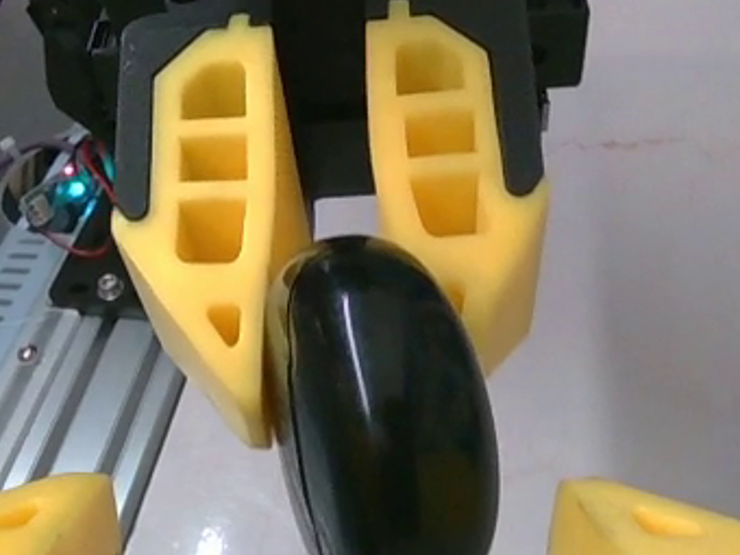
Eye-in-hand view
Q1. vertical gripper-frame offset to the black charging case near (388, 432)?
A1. Up 1.0 centimetres.

